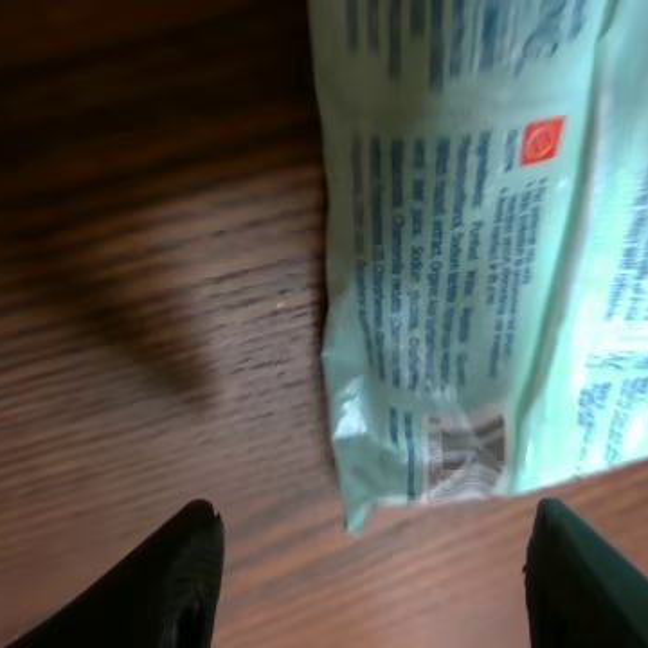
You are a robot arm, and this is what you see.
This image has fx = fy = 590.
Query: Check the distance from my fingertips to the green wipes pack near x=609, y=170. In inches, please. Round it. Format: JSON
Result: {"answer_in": 3}
